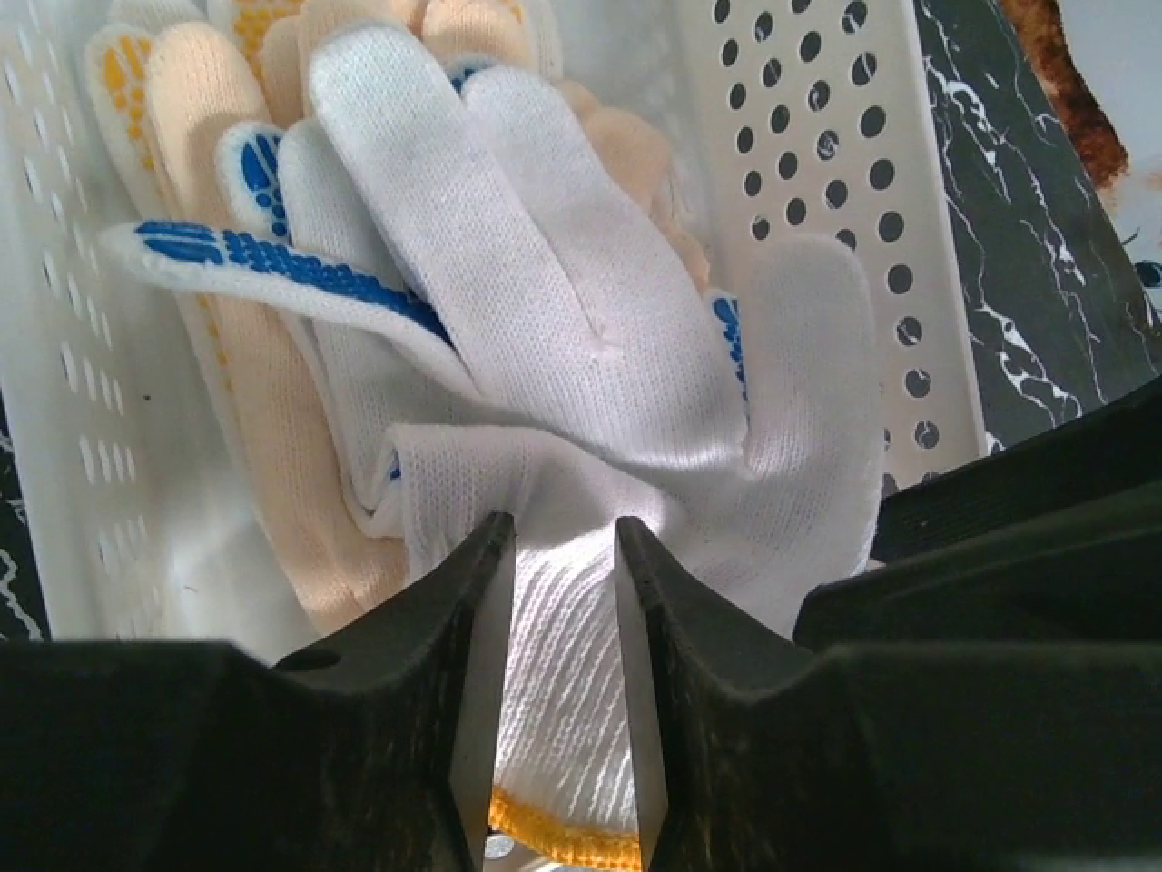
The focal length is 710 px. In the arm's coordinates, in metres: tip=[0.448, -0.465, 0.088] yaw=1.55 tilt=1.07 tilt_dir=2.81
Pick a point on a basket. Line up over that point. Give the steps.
Basket: at (788, 104)
Where the gripper would land: (563, 531)
Gap right in the picture ≈ 0.086 m
Gap up in the picture ≈ 0.132 m
Picture right, in the arm's axes = (cos(yaw), sin(yaw)) = (cos(1.55), sin(1.55)) = (0.021, 1.000)
Picture up, in the arm's axes = (-sin(yaw), cos(yaw)) = (-1.000, 0.021)
Move = gap right × picture right + gap up × picture up = 0.086 × (0.021, 1.000) + 0.132 × (-1.000, 0.021) = (-0.130, 0.089) m
New position = tip + move = (0.448, -0.465) + (-0.130, 0.089) = (0.318, -0.376) m
Length of the move = √((-0.130)² + 0.089²) = 0.158 m
Lined up to begin with (within 0.02 m)? 0.158 ≥ 0.02, so no
